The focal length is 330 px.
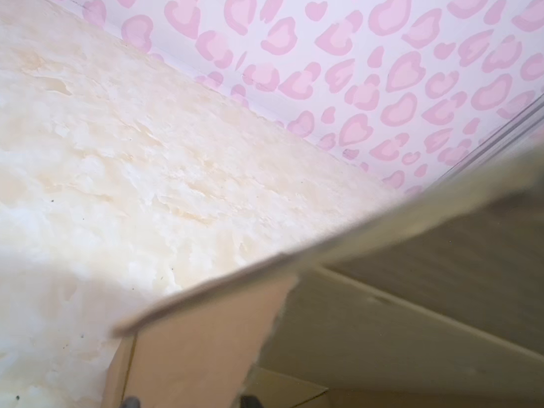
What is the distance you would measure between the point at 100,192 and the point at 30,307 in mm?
131

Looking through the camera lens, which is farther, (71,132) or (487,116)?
(487,116)

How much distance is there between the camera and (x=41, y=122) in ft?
0.99

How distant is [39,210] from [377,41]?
663 millimetres

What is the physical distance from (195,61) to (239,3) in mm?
117

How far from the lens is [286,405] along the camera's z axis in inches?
10.05

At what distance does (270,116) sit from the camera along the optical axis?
74.5 cm

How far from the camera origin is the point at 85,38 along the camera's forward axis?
466 millimetres

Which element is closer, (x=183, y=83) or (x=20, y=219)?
(x=20, y=219)

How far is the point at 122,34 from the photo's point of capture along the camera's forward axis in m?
0.57

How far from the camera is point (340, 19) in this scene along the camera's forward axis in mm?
661

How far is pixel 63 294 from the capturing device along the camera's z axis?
0.21 m

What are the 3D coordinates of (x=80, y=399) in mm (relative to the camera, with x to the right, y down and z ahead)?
(-118, 114, 180)

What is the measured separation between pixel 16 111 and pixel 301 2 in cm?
50.6

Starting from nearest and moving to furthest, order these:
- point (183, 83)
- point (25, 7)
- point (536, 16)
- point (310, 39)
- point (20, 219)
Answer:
point (20, 219) → point (25, 7) → point (183, 83) → point (310, 39) → point (536, 16)

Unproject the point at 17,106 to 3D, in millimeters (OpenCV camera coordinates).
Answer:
(-258, -95, 295)

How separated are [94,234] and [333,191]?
477mm

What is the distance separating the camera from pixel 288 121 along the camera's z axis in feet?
2.51

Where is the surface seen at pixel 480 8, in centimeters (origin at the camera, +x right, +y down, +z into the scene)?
(34.9, -32.0, 71.5)

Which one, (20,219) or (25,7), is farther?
(25,7)

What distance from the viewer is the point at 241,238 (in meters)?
0.39

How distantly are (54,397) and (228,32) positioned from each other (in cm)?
60.2

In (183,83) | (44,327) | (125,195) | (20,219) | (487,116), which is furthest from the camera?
(487,116)
